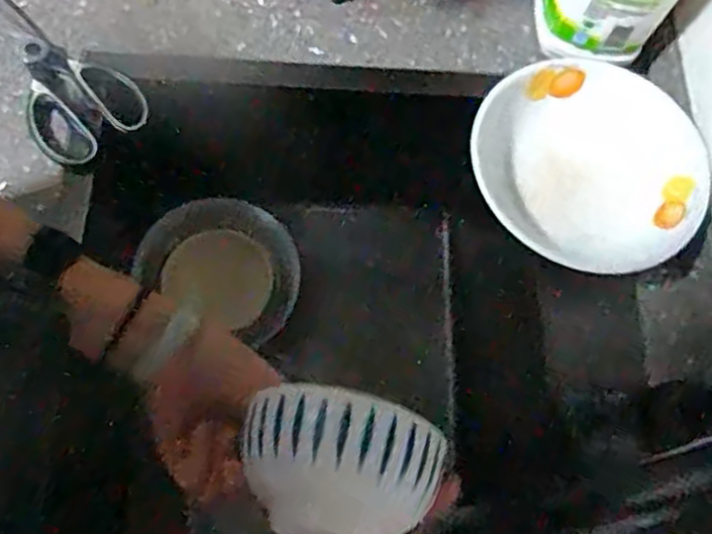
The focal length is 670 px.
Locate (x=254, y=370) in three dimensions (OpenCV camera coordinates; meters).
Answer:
(-0.062, 0.063, 0.409)

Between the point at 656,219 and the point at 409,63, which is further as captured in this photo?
the point at 409,63

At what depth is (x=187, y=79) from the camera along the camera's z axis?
21.69 inches

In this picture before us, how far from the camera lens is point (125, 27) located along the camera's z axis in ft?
1.861

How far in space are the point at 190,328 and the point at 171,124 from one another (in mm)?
204

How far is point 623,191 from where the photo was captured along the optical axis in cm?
53.4

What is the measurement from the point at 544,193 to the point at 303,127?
0.204m

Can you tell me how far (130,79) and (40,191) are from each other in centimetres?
11.7

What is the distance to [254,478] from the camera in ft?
1.193

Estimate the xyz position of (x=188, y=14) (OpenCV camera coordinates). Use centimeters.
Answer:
(-14.8, -22.3, 57.7)

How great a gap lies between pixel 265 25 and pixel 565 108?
264mm

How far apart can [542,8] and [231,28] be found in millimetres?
264

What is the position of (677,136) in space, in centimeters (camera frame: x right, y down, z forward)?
(24.2, -9.9, 52.0)

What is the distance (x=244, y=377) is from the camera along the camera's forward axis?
0.406m

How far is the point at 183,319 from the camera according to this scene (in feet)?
1.335

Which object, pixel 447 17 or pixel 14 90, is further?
pixel 447 17

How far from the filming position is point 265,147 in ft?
1.796

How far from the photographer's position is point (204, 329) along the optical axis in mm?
407

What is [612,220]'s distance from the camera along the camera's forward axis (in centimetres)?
53.3

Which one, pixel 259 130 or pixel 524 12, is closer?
pixel 259 130

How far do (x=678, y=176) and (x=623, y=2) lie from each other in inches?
5.35
